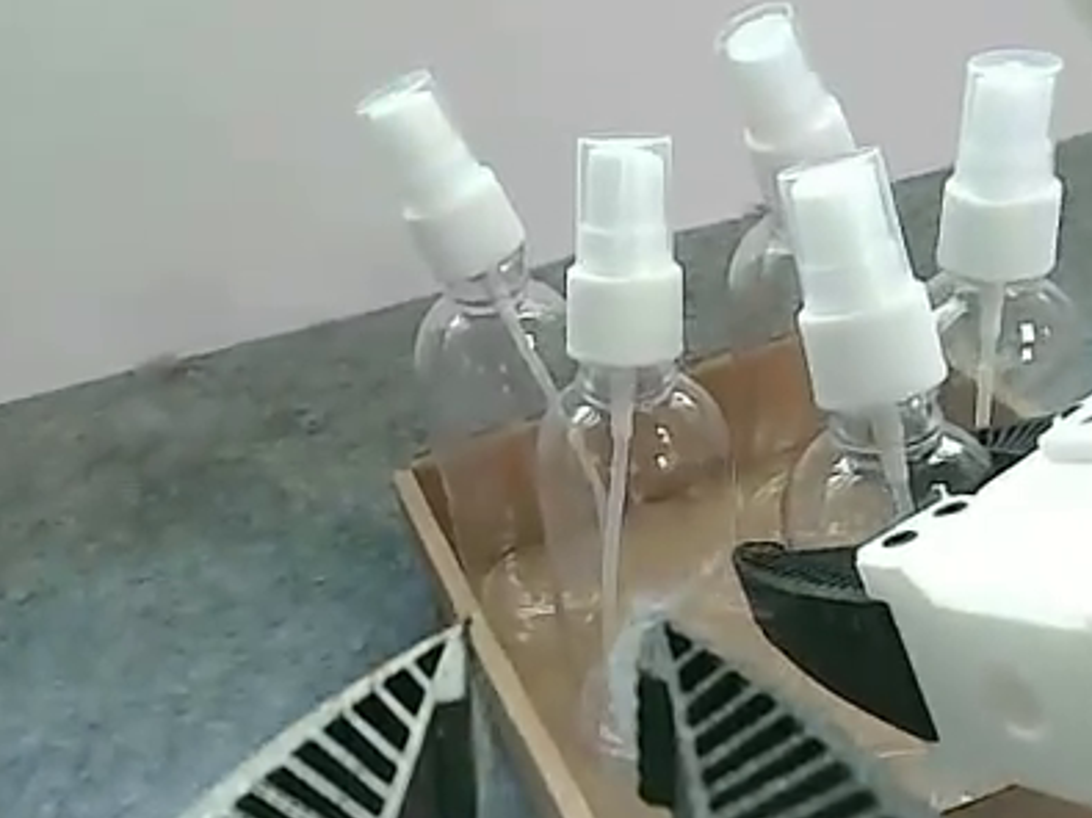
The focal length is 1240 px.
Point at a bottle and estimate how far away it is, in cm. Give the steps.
Pixel: (637, 388)
Endpoints: (538, 455), (728, 434)
Apparent size = √((728 − 538)² + (455 − 434)²) = 191 px
Actual size ≈ 4.0 cm
Distance from the camera = focal length × actual size ÷ apparent size = 1240 × 4.0 ÷ 191 = 26.0 cm
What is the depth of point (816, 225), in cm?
20.2
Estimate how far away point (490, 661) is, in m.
0.27
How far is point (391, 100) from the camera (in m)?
0.26
